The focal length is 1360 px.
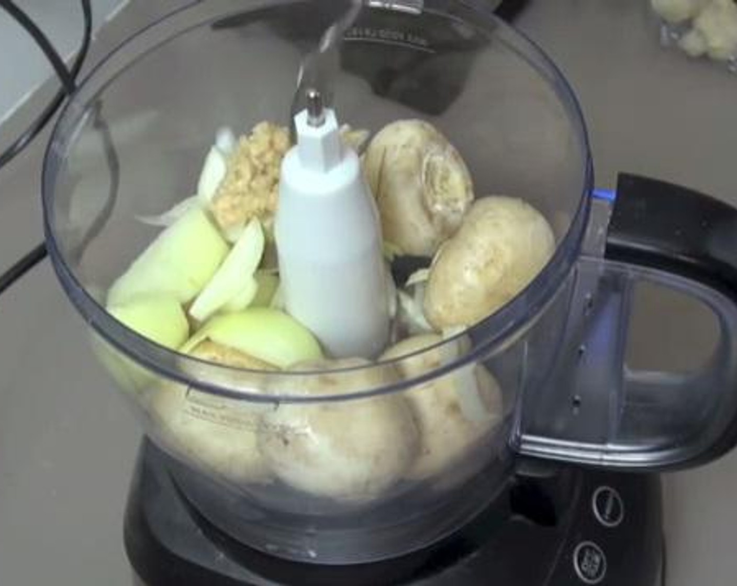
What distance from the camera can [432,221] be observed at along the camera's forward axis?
1.75 ft

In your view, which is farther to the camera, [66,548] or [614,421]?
[66,548]

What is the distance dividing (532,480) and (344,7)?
0.22 meters

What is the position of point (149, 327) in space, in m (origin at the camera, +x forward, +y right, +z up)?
(0.51, -0.08, -0.01)

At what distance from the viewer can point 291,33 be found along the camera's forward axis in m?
0.61

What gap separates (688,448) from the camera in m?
0.52

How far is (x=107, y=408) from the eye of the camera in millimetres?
684

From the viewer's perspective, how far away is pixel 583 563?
21.3 inches

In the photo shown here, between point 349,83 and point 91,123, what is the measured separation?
124mm

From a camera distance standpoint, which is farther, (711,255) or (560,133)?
(560,133)

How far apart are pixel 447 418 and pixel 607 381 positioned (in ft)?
0.28

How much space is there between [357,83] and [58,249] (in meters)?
0.19

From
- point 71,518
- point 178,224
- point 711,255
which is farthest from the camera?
point 71,518

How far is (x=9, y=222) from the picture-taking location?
757 mm

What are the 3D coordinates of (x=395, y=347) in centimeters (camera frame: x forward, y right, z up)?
(51, 1, -2)

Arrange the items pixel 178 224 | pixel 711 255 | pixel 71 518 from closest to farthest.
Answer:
1. pixel 711 255
2. pixel 178 224
3. pixel 71 518

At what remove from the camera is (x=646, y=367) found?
0.66 m

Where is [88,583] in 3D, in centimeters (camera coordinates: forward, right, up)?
(63, -13, -13)

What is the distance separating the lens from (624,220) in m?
0.47

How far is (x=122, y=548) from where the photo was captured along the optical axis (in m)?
0.64

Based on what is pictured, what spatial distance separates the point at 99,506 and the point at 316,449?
0.22 metres

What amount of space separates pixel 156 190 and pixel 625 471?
0.77 feet

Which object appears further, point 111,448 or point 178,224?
point 111,448
